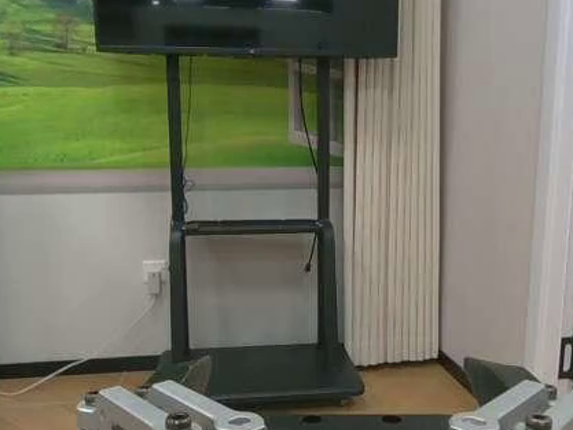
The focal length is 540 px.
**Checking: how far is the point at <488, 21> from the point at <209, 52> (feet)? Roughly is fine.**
3

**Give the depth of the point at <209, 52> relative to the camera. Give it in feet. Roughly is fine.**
6

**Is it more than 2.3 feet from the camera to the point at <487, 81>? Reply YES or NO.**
YES.

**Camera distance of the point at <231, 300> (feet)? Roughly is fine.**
7

